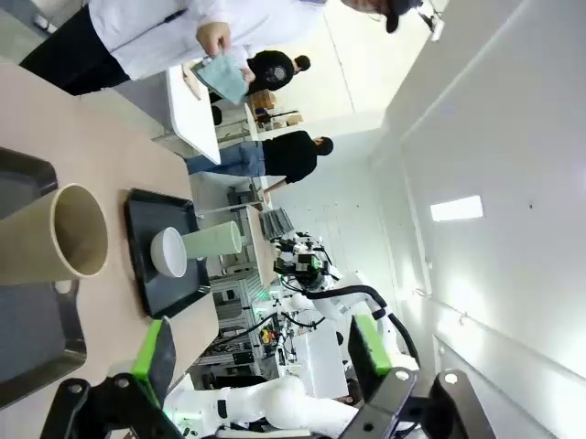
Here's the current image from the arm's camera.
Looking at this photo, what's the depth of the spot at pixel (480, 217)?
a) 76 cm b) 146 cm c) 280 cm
c)
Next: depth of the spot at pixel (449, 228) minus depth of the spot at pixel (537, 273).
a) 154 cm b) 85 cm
a)
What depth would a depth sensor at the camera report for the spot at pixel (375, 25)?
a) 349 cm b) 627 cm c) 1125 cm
a)
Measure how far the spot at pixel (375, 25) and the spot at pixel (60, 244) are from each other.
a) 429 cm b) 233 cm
a)
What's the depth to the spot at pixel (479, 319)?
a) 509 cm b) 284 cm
b)
